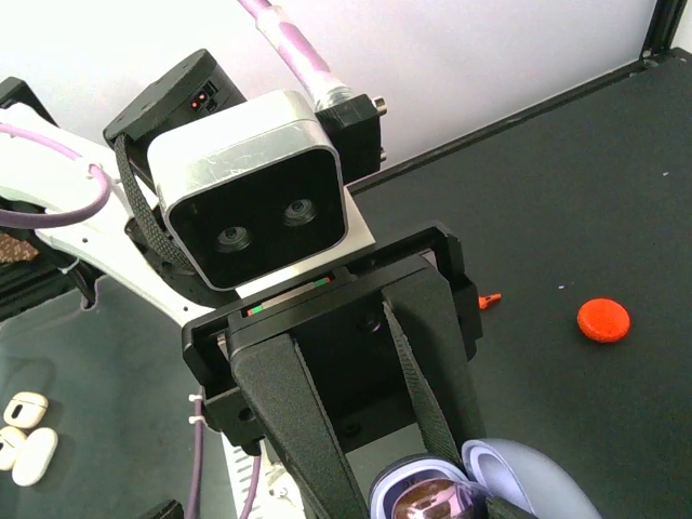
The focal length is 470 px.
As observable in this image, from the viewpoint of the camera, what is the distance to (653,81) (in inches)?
29.31

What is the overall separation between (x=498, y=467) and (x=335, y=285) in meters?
0.071

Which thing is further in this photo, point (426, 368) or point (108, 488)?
point (108, 488)

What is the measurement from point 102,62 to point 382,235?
0.421 meters

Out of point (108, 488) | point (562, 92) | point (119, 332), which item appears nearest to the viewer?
point (108, 488)

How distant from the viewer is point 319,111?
0.125 metres

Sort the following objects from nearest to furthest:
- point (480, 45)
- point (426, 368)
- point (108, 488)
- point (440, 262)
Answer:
1. point (426, 368)
2. point (440, 262)
3. point (108, 488)
4. point (480, 45)

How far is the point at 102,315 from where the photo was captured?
2.281 ft

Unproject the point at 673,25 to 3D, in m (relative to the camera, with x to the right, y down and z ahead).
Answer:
(0.532, -0.382, 0.786)

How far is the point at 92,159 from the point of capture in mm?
314

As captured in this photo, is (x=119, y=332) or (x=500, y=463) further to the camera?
(x=119, y=332)

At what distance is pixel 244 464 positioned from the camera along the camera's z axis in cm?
52.4

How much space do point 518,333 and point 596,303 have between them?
0.089 m

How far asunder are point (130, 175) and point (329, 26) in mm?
516

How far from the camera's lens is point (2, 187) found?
1.108ft

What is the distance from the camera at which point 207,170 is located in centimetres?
10.4

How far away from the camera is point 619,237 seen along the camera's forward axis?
595 mm

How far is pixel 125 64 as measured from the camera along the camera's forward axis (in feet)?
1.833

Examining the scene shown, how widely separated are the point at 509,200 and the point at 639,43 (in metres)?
0.432

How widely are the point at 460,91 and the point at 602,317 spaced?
0.427 meters

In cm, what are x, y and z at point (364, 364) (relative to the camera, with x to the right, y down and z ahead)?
(0.6, 3.7, 16.4)

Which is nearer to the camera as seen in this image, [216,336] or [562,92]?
[216,336]

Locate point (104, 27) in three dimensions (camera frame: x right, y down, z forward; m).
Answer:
(-0.278, -0.267, 0.522)
